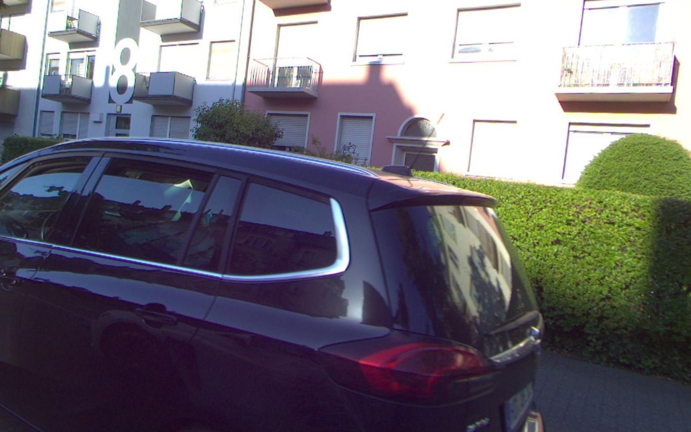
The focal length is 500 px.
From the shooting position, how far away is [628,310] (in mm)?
5083

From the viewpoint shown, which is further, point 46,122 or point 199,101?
point 46,122

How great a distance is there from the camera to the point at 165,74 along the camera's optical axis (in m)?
18.2

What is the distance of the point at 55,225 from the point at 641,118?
41.9ft

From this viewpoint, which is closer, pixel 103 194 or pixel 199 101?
pixel 103 194

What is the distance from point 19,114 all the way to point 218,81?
13.8m

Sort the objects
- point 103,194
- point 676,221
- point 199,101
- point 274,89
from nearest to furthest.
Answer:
point 103,194 < point 676,221 < point 274,89 < point 199,101

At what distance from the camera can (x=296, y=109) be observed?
16506mm

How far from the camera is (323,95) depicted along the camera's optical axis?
16008mm

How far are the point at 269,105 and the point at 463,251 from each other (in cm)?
1608

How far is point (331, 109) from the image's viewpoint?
15865 mm

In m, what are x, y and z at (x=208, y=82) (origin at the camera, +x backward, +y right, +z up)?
(-18.43, -5.16, 4.81)

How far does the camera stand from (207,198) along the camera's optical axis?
1.96 meters

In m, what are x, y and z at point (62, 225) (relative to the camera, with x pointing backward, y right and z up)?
(-2.29, -1.33, -0.04)

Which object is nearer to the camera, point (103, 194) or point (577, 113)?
point (103, 194)

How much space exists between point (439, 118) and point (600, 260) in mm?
9494

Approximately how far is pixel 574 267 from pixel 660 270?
730 millimetres

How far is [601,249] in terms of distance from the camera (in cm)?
519

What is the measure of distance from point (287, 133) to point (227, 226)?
15.3 metres

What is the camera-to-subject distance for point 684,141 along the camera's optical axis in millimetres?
11476

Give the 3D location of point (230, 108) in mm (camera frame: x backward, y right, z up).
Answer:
(-14673, -3444, 3090)

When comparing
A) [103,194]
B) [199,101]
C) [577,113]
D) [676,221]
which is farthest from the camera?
[199,101]

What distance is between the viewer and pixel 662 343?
17.1 ft
